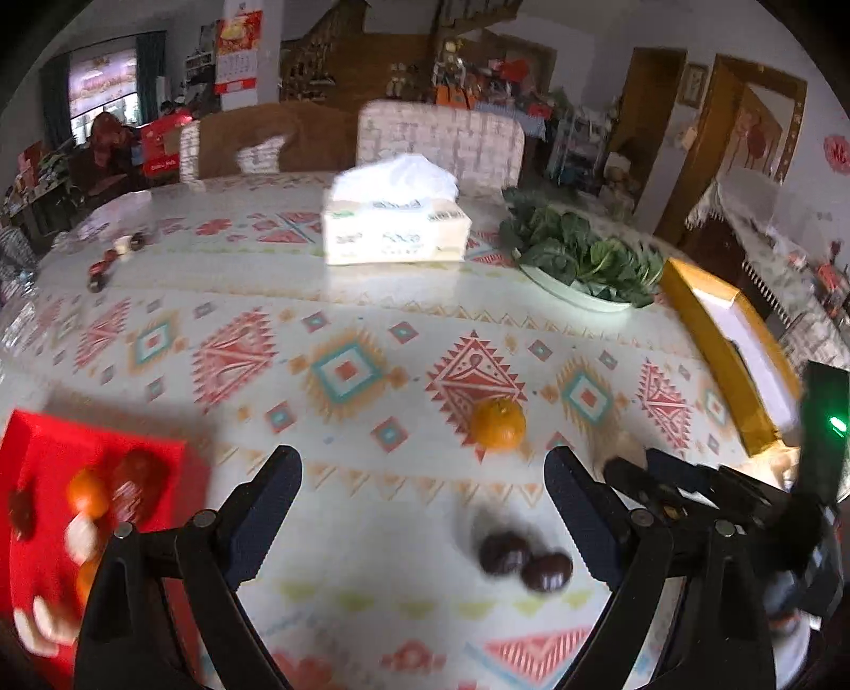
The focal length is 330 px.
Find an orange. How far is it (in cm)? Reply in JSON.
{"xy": [497, 422], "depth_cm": 18.0}
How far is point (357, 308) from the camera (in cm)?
26.9
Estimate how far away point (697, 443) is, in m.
0.213
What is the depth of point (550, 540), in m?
0.161
